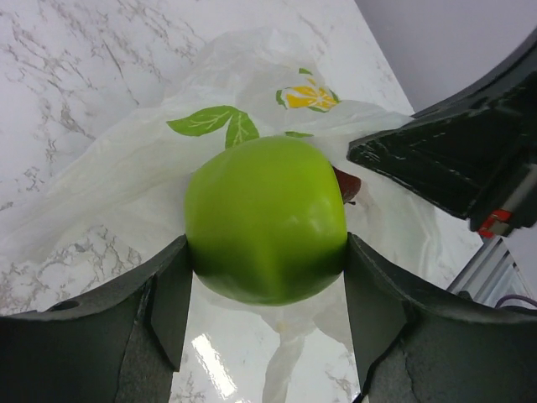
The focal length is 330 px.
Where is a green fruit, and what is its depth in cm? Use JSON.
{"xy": [265, 231], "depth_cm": 12.3}
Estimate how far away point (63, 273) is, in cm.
29.0
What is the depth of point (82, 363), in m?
0.06
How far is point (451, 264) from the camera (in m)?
0.58
